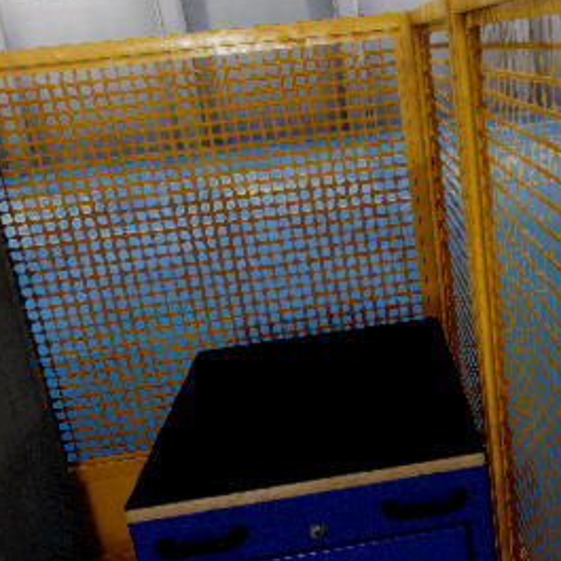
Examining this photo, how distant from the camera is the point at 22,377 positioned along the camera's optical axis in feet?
9.43

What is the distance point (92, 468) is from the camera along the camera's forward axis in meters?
3.23

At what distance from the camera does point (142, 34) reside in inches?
646

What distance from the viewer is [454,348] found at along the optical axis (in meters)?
2.81

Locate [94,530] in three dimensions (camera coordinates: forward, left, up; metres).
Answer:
(3.37, 0.76, -1.08)

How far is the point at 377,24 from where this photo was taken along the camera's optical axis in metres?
2.50

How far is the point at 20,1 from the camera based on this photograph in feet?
54.0

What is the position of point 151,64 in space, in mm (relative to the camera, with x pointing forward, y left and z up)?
(16604, 2833, 5142)

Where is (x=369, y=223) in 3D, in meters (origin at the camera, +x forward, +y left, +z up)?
(8.37, -1.16, 0.73)

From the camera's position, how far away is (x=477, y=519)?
1576 millimetres

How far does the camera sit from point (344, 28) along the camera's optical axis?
252 centimetres

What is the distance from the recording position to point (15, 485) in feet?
9.05
